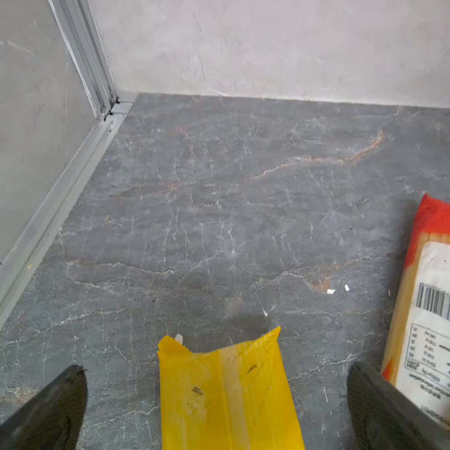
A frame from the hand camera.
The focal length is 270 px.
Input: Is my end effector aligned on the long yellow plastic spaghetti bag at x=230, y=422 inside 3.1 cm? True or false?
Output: False.
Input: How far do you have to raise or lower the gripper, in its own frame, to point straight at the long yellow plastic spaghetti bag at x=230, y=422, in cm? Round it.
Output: Shift 8 cm down.
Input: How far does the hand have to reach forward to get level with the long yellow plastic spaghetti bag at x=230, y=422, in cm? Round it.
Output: 3 cm ahead.
